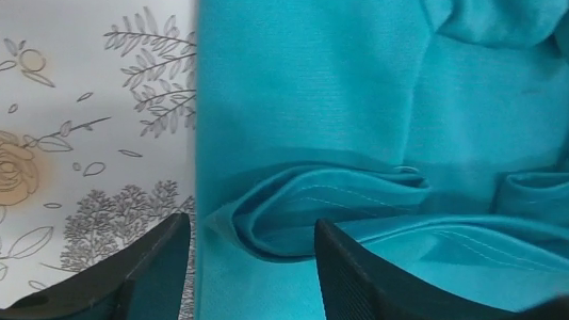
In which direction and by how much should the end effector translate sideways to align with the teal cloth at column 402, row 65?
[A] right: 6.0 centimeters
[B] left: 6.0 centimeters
A
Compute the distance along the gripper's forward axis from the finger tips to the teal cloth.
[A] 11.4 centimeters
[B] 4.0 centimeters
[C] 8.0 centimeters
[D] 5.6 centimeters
D
